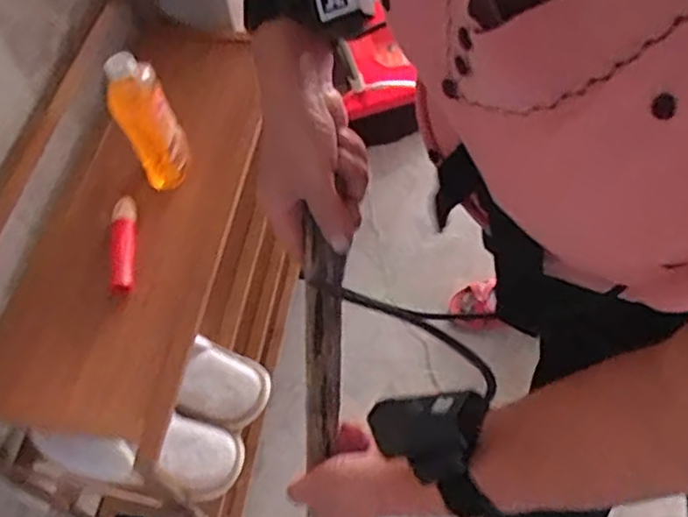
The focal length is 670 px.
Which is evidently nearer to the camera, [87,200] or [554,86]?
[554,86]

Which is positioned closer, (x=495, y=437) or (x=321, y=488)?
(x=495, y=437)

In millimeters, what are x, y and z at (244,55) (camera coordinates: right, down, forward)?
(-157, -321, 1065)

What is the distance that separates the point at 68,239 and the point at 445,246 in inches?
28.41

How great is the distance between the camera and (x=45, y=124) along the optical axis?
0.814 m

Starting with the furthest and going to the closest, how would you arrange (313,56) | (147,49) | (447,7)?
(147,49) → (313,56) → (447,7)

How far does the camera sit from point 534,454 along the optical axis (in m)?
0.346

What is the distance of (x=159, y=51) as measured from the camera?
3.366ft

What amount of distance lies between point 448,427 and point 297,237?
6.26 inches

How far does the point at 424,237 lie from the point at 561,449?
99.5cm

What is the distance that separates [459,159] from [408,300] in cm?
88.2

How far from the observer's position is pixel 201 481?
2.465ft

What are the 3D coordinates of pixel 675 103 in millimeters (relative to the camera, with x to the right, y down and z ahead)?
(108, -50, 219)

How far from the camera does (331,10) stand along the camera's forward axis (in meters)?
0.376

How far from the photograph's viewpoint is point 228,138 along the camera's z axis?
89.4cm

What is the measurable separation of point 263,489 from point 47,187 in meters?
0.595

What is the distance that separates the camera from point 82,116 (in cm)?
88.8

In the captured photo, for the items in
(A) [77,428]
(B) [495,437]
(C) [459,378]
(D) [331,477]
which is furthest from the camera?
(C) [459,378]

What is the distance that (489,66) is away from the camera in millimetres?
273

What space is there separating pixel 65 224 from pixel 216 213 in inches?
7.58

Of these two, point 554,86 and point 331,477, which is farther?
point 331,477

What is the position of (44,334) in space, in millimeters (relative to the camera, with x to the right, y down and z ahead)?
(-334, 84, 750)

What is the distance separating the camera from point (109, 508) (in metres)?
1.081
